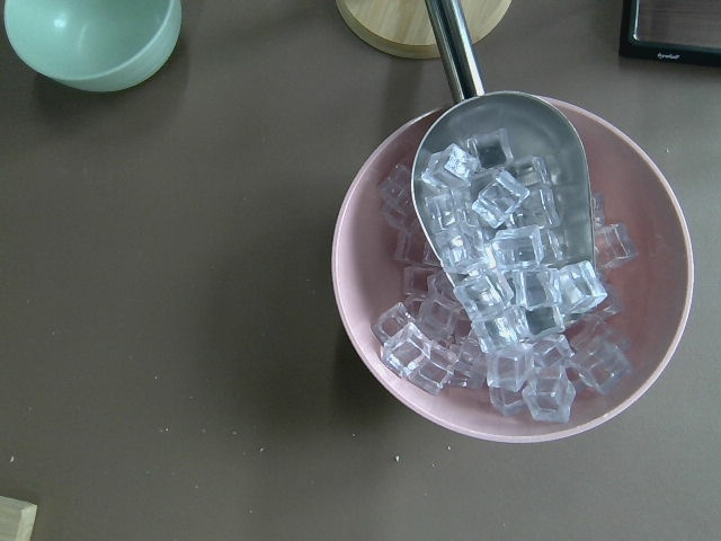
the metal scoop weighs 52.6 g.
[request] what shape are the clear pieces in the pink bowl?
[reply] they're shaped like little cubes.
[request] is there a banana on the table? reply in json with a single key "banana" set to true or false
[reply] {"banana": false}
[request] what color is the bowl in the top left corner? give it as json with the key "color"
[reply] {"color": "mint green"}
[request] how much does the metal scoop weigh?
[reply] 52.6 g
[request] Which of the two, pixel (135,98) or pixel (568,289), is further from the camera? Answer in a sentence.
[reply] I'd go with pixel (135,98).
[request] How far is the pink ice bowl at (371,281) from me, looking through this camera in centimetres? Tell me briefly.
[reply] About 34.7 centimeters.
